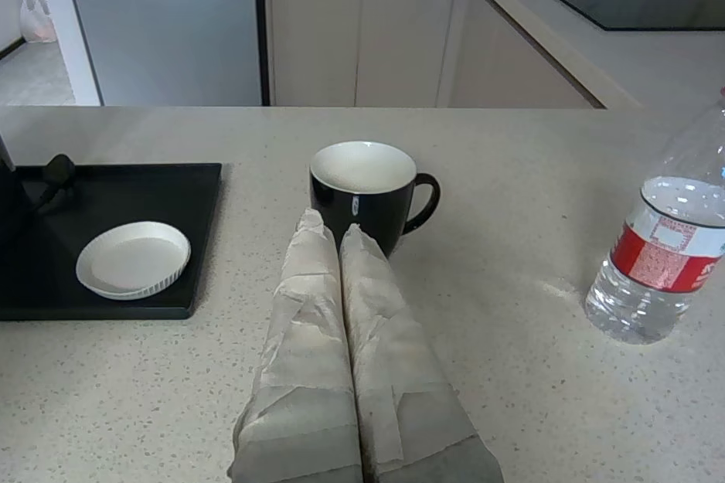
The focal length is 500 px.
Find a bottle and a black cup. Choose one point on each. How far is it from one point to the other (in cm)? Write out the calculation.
Bottle: at (706, 182), depth ≈ 31.9 cm
Black cup: at (365, 178), depth ≈ 46.1 cm
Gap across the image ≈ 20.4 cm
Depth gap = 46.1 - 31.9 = 14.2 cm
Distance = sqrt(gap across the image^2 + depth gap^2) = sqrt(20.4^2 + 14.2^2) = 24.9 cm
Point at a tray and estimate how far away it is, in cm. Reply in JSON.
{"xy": [11, 284], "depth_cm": 44.7}
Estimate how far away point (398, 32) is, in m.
1.616
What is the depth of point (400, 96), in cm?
175.9
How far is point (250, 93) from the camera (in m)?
1.663
